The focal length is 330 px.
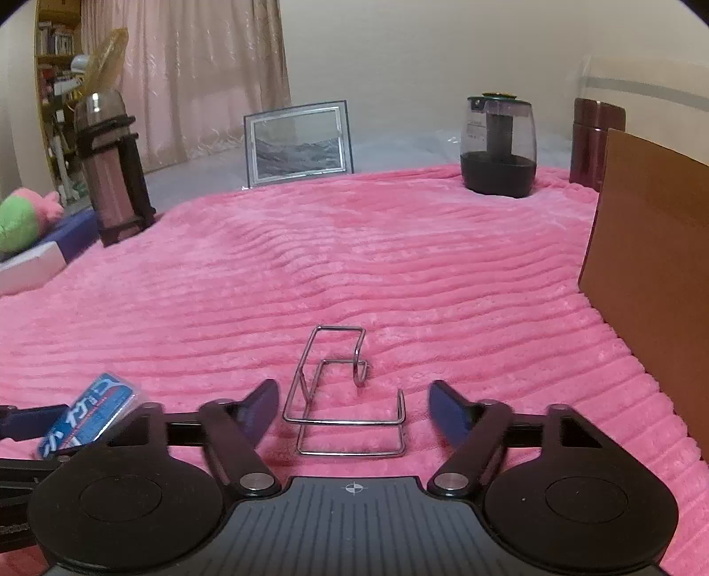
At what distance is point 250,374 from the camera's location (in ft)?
0.641

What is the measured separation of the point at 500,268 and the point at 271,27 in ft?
6.195

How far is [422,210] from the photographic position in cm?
38.3

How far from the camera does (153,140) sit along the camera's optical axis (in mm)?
1593

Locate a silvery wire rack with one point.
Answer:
[346,394]

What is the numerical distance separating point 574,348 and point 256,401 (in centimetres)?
18.7

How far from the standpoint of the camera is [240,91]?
1.540 meters

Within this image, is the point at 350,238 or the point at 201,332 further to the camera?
the point at 350,238

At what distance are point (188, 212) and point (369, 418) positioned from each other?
473 millimetres

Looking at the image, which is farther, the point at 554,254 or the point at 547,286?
the point at 554,254

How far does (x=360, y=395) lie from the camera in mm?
175

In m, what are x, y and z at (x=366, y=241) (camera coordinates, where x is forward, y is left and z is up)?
(0.320, -0.013, 0.063)

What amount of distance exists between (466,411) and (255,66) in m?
2.014

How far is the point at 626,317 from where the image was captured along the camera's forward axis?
0.164 metres

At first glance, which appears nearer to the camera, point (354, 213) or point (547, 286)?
point (547, 286)

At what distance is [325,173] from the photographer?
61.3 centimetres

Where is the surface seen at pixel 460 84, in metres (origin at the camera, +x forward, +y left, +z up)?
(1.011, -0.407, 0.846)

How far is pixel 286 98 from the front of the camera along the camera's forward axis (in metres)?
1.008
